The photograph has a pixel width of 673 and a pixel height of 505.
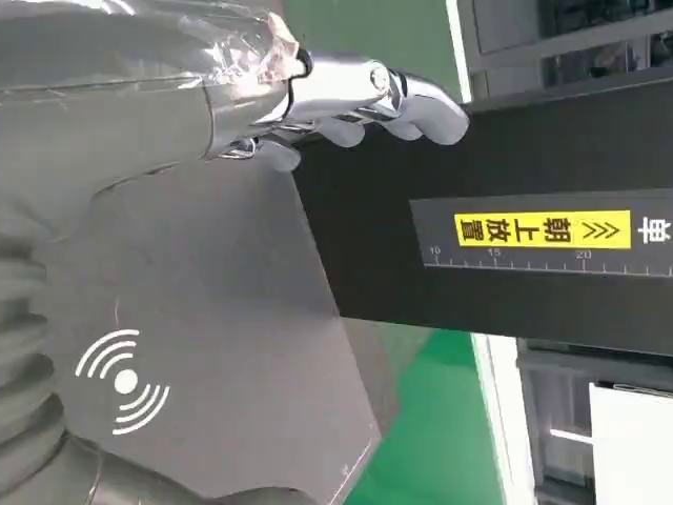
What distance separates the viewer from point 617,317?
9.14 inches

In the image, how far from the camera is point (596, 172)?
20.6 cm

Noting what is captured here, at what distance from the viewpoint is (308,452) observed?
13.61 inches

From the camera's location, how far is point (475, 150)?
23.7 cm

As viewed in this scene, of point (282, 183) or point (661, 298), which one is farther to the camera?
point (282, 183)

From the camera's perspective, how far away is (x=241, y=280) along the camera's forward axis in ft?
0.955

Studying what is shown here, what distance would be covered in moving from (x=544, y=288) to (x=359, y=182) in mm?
129

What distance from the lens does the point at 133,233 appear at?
23.3 centimetres

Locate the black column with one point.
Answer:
[554,231]

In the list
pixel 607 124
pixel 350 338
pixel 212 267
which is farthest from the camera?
pixel 350 338

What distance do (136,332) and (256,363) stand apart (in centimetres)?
9.0

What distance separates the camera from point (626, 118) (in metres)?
0.190

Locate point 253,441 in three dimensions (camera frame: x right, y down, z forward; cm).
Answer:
(-5.5, 12.6, 30.1)

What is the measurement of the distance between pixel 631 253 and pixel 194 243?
23.1 centimetres

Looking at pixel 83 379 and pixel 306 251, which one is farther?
pixel 306 251

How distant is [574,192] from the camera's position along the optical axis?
216 mm

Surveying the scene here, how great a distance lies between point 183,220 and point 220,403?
114 millimetres

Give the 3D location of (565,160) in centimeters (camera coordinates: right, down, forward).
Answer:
(11.1, -4.5, 21.2)
